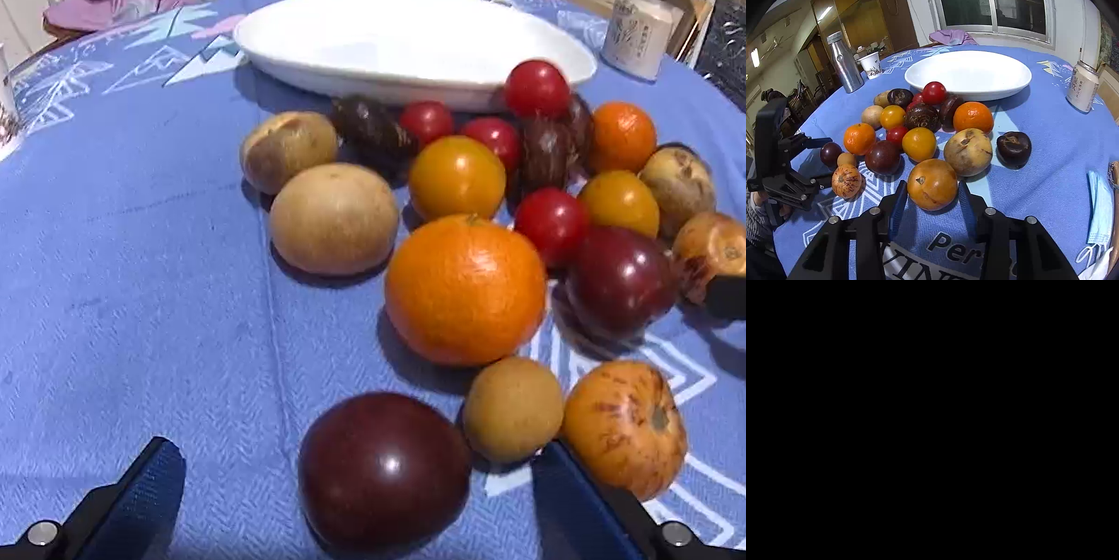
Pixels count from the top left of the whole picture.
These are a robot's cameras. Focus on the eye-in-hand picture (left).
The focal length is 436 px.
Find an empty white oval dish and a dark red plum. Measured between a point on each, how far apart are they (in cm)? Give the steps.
Empty white oval dish: pixel (407, 42), depth ≈ 29.7 cm
Dark red plum: pixel (383, 470), depth ≈ 8.3 cm
Gap across the image ≈ 25.5 cm
Depth gap = 29.7 - 8.3 = 21.4 cm
Total distance = √(gap across the image² + depth gap²) = √(25.5² + 21.4²) = 33.3 cm
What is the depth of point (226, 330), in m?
0.143
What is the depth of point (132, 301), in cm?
15.0
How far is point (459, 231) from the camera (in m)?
0.115
